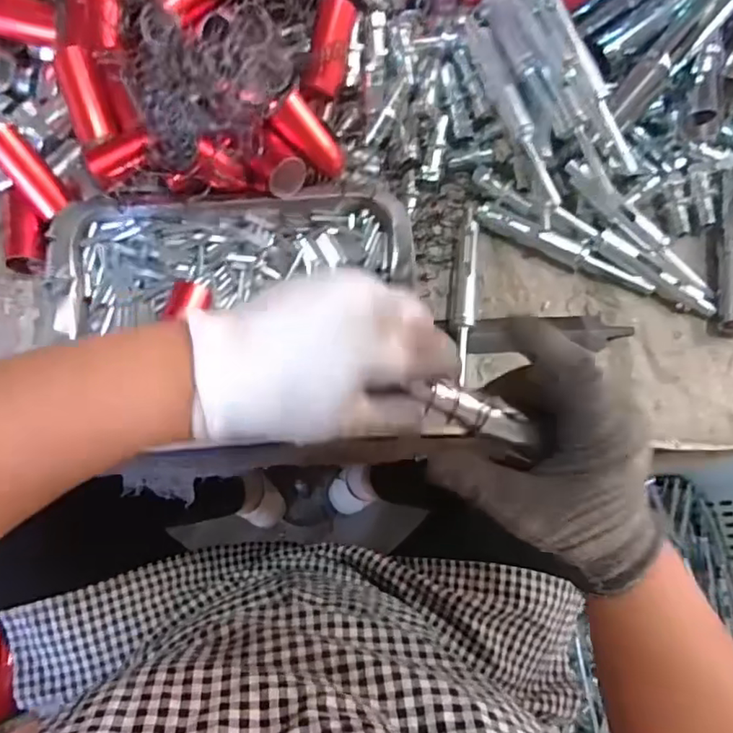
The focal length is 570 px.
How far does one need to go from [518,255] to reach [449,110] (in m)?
0.13

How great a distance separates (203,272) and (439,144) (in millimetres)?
214

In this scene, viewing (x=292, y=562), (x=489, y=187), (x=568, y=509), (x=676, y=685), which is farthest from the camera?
(x=292, y=562)

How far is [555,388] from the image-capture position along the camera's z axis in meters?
0.28

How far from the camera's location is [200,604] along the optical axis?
498 millimetres

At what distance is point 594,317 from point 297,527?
0.68m

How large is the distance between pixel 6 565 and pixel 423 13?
0.65 metres

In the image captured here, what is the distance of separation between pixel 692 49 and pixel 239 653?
0.53 metres

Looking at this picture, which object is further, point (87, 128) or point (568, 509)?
point (87, 128)

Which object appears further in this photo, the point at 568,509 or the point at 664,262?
the point at 664,262

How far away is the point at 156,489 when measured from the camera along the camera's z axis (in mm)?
446

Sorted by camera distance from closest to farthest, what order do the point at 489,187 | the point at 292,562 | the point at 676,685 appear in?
the point at 676,685 < the point at 489,187 < the point at 292,562

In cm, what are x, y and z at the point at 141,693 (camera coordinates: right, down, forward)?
(-10.8, 15.7, 24.7)

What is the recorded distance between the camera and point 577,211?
1.588ft

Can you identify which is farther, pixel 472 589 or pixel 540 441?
pixel 472 589

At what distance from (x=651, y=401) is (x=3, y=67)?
0.57 meters

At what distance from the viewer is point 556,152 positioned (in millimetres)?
491

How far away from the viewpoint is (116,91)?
1.430 ft

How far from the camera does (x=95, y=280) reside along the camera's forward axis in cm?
43.1

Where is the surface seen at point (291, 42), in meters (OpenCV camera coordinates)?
(-0.061, -0.245, 0.472)

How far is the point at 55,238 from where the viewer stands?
0.43 m

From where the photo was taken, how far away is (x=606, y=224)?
1.543 ft

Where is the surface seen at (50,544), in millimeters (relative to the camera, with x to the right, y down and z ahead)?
(-349, 197, 583)
